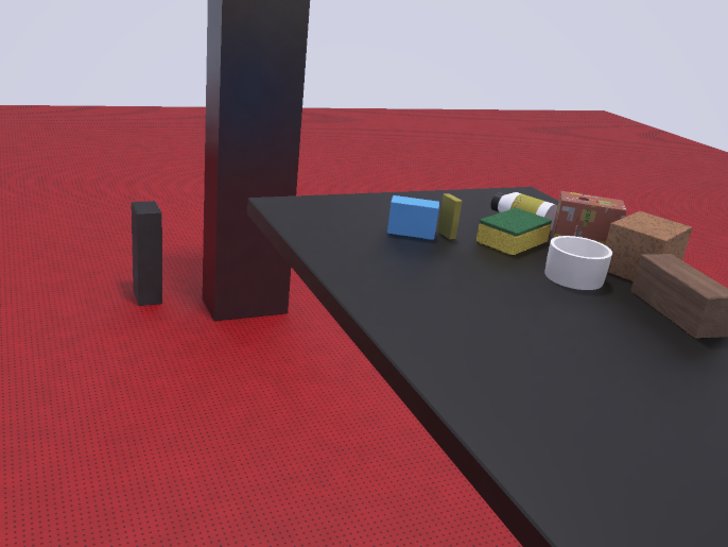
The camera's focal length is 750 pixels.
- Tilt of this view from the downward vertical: 66°
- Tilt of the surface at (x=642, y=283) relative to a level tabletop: 90°
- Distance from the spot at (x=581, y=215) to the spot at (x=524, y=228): 0.094 meters
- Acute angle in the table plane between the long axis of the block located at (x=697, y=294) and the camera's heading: 19°
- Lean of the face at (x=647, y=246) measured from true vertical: 0°
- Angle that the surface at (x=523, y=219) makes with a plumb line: 90°
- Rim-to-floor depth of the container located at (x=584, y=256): 0.043 meters
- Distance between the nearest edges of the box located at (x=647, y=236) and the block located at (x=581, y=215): 0.009 meters
